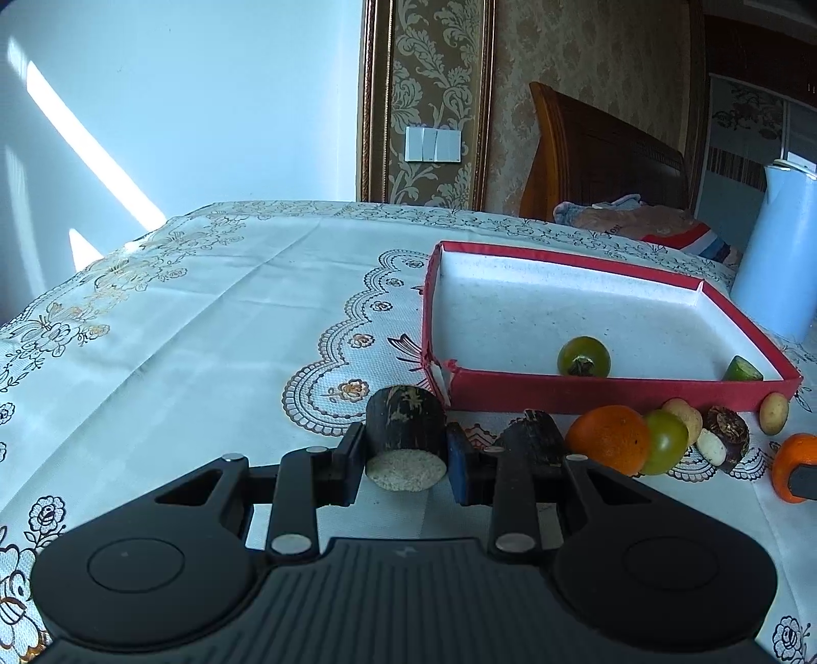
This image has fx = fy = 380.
Query: If this image were projected onto a thin screen and watched from behind the screen, would the dark sugarcane stub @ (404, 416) appear to the right or left of the tomato @ (582, 356)?
1. left
2. right
Result: 2
Query: Comparing closeness to the camera, which of these claims is accurate: the tomato @ (582, 356) is nearer or the dark sugarcane stub is nearer?
1. the tomato is nearer
2. the dark sugarcane stub is nearer
Result: 2
Query: To keep the tomato @ (582, 356) from colliding with the dark sugarcane stub, which sideways direction in the image should it not be moved, right or left?
1. left
2. right
Result: 1
Query: For someone behind the camera facing the same way, is the white embroidered cloth @ (248, 328) on their right-hand side?
1. no
2. yes
Result: 1
